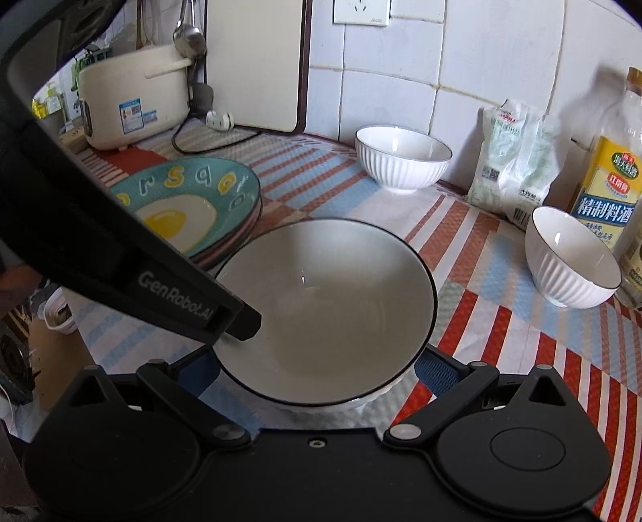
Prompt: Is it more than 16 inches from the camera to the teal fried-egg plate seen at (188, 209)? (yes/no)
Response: No.

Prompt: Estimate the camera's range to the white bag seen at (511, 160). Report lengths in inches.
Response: The camera is 10.8 inches from the white bag seen at (511, 160).

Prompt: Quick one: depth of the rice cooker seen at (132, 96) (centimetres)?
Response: About 42.0 centimetres from the camera.

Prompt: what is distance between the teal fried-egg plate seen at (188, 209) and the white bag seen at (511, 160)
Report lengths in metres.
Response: The distance is about 0.362 metres.

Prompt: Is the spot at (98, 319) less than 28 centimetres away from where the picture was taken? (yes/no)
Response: Yes.

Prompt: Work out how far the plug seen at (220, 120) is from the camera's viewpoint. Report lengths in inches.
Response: It's about 18.7 inches away.

